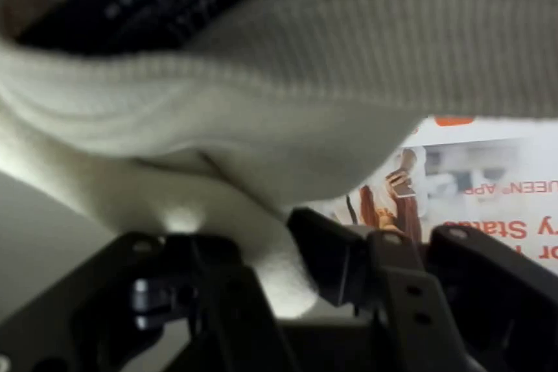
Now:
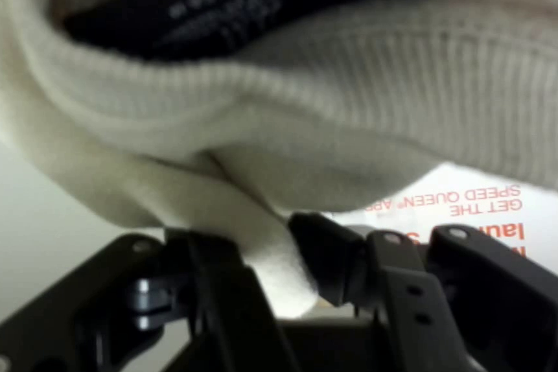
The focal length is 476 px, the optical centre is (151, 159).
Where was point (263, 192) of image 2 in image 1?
moved
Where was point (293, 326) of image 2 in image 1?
on the gripper
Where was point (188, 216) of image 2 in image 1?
moved
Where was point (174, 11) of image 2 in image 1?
moved
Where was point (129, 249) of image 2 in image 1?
on the gripper
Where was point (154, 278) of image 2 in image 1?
on the gripper
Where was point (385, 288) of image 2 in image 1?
on the gripper
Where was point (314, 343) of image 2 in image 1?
on the gripper
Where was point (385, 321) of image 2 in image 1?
on the gripper
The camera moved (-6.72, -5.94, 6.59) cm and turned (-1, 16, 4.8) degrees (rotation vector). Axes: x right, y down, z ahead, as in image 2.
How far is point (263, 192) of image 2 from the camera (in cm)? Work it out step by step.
Same point in image 1: it moved, so can't triangulate
Estimated depth ≈ 13.1 cm
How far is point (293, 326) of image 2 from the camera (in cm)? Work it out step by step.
Same point in image 1: it moves with the camera, so can't triangulate
Estimated depth ≈ 9.6 cm
